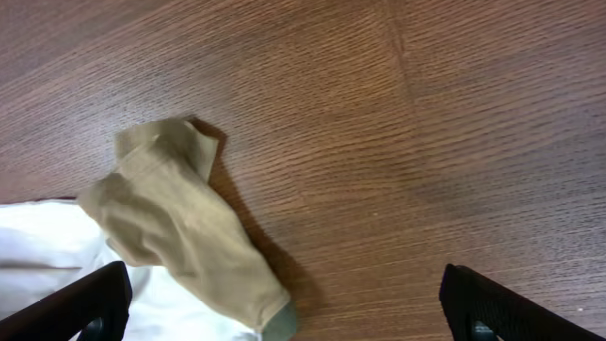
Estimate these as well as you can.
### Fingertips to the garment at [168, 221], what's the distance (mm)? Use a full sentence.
Distance from the claw tips to the garment at [168, 221] is estimated at 136 mm.

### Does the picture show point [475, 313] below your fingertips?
Yes.

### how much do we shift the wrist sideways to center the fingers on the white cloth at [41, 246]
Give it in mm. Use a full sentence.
The lateral offset of the white cloth at [41, 246] from the gripper fingertips is 195 mm to the left.

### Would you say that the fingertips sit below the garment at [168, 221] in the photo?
Yes.

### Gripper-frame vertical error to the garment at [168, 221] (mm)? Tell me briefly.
It's 50 mm down in the gripper's frame.

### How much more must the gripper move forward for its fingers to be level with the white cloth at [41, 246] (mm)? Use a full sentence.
Looking down the gripper's axis, the fingertips are behind the white cloth at [41, 246] by 124 mm.

